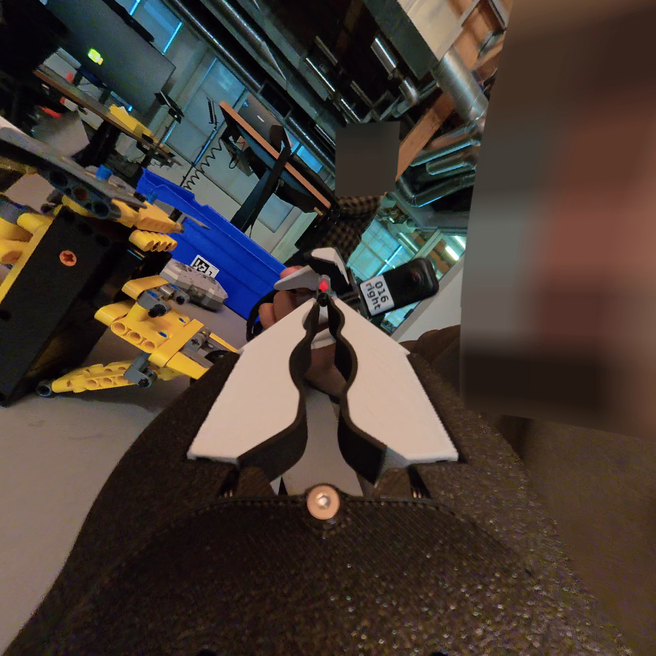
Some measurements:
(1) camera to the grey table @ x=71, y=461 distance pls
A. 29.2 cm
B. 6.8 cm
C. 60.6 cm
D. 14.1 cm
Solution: D. 14.1 cm
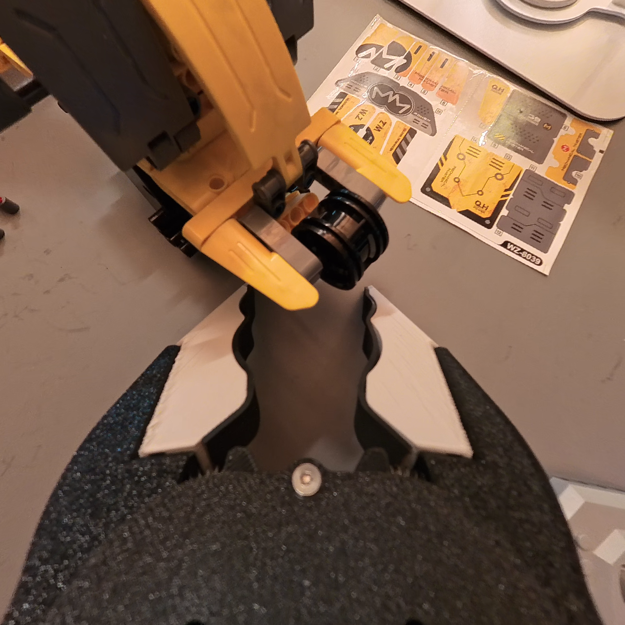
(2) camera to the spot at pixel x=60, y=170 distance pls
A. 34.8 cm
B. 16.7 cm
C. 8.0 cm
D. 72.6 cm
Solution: B. 16.7 cm
